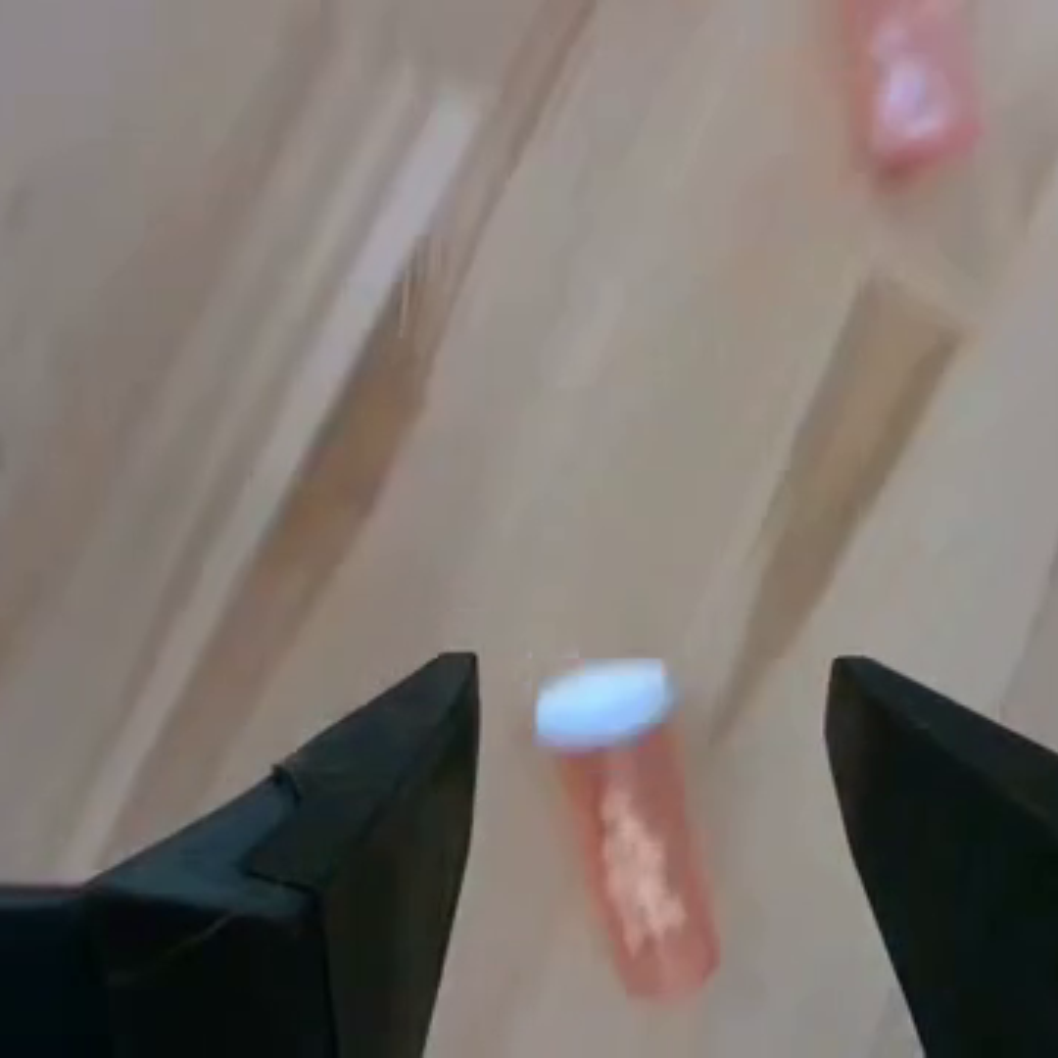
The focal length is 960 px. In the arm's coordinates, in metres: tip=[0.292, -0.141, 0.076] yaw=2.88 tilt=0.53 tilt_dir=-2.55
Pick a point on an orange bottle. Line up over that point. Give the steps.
Orange bottle: at (601, 718)
Going straight down, the gripper lands at: (478, 648)
Offset right in the picture: about 0.024 m
Offset up in the picture: about -0.014 m
Picture right, in the arm's axes = (cos(yaw), sin(yaw)) = (cos(2.88), sin(2.88)) = (-0.966, 0.259)
Picture up, in the arm's axes = (-sin(yaw), cos(yaw)) = (-0.259, -0.966)
Move = offset right * picture right + offset up * picture up = 0.024 * (-0.966, 0.259) + (-0.014) * (-0.259, -0.966) = (-0.020, 0.020) m
Target = tip + move = (0.292, -0.141) + (-0.020, 0.020) = (0.272, -0.121) m
Distance to move = sqrt((-0.020)^2 + 0.020^2) = 0.028 m
Lined up before the move (within 0.02 m)? 0.028 >= 0.02, so no
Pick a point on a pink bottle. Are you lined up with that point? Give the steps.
Pink bottle: at (921, 101)
Going straight down, the gripper lands at: (478, 648)
Offset right in the picture: about 0.109 m
Offset up in the picture: about 0.130 m
Picture right, in the arm's axes = (cos(yaw), sin(yaw)) = (cos(2.88), sin(2.88)) = (-0.966, 0.259)
Picture up, in the arm's axes = (-sin(yaw), cos(yaw)) = (-0.259, -0.966)
Move = offset right * picture right + offset up * picture up = 0.109 * (-0.966, 0.259) + 0.130 * (-0.259, -0.966) = (-0.139, -0.097) m
Target = tip + move = (0.292, -0.141) + (-0.139, -0.097) = (0.153, -0.238) m
Distance to move = sqrt((-0.139)^2 + (-0.097)^2) = 0.169 m
Lined up (within 0.02 m)? 0.169 >= 0.02, so no
